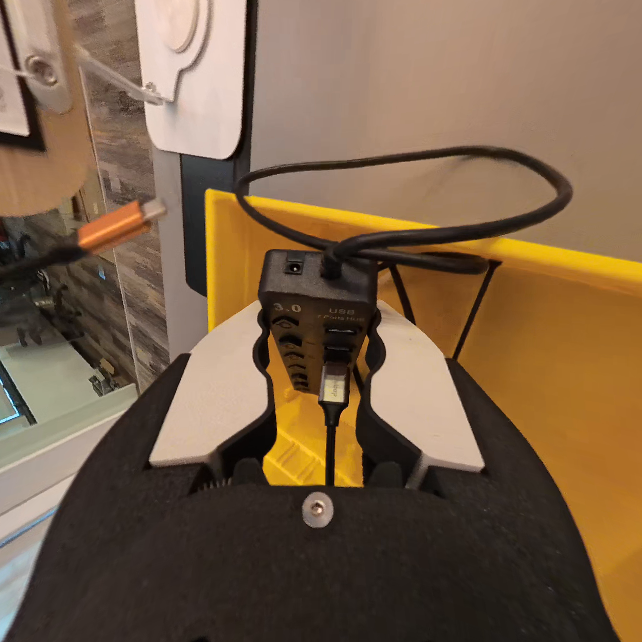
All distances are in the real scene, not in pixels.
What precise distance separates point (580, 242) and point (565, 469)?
0.144 metres

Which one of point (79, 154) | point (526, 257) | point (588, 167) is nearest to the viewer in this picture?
point (526, 257)

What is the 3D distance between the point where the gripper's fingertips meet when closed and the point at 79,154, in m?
0.181

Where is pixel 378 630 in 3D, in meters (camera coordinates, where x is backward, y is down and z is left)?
(-0.037, 0.043, -0.008)

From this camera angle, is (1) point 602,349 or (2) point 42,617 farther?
(1) point 602,349

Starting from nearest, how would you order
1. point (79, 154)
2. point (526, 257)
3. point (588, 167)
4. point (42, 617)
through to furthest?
point (42, 617) → point (526, 257) → point (588, 167) → point (79, 154)

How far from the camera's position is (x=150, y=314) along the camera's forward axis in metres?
2.209

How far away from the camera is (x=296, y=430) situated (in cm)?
26.2

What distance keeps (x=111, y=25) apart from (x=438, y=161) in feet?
7.470

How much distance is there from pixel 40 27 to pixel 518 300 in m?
0.290

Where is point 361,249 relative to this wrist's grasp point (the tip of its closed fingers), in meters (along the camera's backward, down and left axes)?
(0.058, -0.014, -0.014)

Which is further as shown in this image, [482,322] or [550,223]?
[482,322]

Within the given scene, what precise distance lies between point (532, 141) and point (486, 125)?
2.6 centimetres

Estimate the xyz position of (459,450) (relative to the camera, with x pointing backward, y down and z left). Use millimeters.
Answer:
(-64, 31, -33)

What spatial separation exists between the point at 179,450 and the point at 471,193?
0.194 m

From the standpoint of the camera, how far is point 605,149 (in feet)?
0.427

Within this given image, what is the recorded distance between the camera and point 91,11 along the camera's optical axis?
1.506 metres

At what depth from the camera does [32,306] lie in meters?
3.232

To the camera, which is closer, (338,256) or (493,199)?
(338,256)

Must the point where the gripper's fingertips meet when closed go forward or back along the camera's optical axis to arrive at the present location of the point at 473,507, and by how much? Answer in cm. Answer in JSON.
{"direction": "back", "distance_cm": 9.0}

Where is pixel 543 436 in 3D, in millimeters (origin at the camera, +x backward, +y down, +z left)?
(-177, 76, -146)

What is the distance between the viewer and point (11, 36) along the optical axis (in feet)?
0.438

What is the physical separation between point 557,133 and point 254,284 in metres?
0.190

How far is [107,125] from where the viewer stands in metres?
1.754

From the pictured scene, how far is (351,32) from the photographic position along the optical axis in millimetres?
178

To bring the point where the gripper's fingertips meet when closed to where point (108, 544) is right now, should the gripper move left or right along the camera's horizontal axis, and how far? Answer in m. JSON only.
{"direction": "left", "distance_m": 0.037}

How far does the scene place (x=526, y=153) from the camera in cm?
14.6
